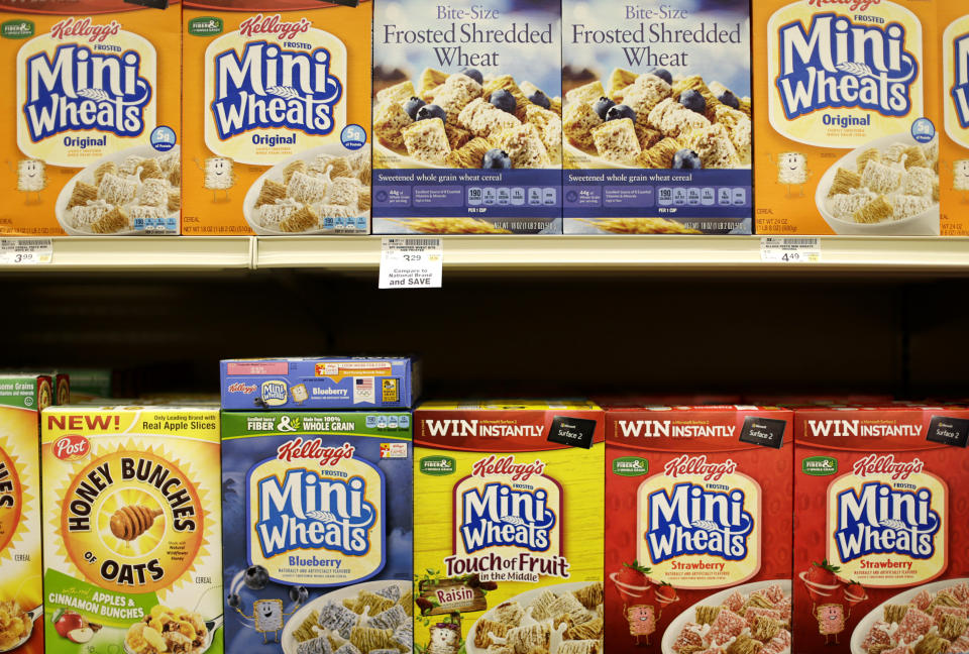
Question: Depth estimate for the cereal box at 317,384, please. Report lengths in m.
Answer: The cereal box at 317,384 sits about 0.781 metres away.

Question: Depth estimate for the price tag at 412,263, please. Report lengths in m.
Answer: The price tag at 412,263 sits about 0.773 metres away.

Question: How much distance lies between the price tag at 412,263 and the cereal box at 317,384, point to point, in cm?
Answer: About 15.6 centimetres.

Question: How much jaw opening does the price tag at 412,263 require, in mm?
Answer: Somewhere near 63 millimetres.

